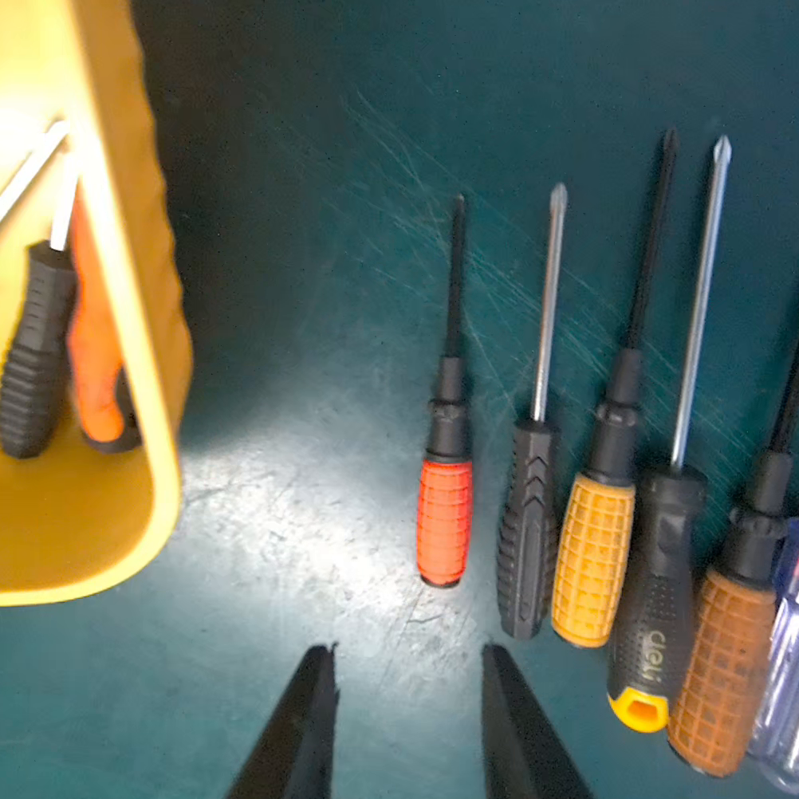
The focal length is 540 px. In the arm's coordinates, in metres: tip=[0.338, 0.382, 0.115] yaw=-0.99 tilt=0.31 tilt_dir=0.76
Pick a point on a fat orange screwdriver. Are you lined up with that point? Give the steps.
Fat orange screwdriver: pixel (446, 492)
Going straight down, the gripper lands at: (410, 496)
Offset right in the image ~ 0.012 m
Offset up in the image ~ 0.007 m
Image right, in the arm's axes = (cos(yaw), sin(yaw)) = (cos(-0.99), sin(-0.99)) = (0.549, -0.836)
Image up, in the arm's axes = (-sin(yaw), cos(yaw)) = (0.836, 0.549)
Move = offset right * image right + offset up * image up = 0.012 * (0.549, -0.836) + 0.007 * (0.836, 0.549) = (0.012, -0.006) m
New position = tip + move = (0.338, 0.382) + (0.012, -0.006) = (0.350, 0.376) m
Distance to move = sqrt(0.012**2 + (-0.006)**2) = 0.013 m
Lined up (within 0.02 m)? 0.013 < 0.02, so yes
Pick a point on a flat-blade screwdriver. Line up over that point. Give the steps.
Flat-blade screwdriver: pixel (525, 541)
Going straight down, the gripper lands at: (410, 496)
Offset right in the image ~ 0.040 m
Offset up in the image ~ -0.011 m
Image right, in the arm's axes = (cos(yaw), sin(yaw)) = (cos(-0.99), sin(-0.99)) = (0.549, -0.836)
Image up, in the arm's axes = (-sin(yaw), cos(yaw)) = (0.836, 0.549)
Move = offset right * image right + offset up * image up = 0.040 * (0.549, -0.836) + (-0.011) * (0.836, 0.549) = (0.013, -0.039) m
New position = tip + move = (0.338, 0.382) + (0.013, -0.039) = (0.351, 0.343) m
Distance to move = sqrt(0.013**2 + (-0.039)**2) = 0.041 m
Already lined up (within 0.02 m)? 0.041 >= 0.02, so no
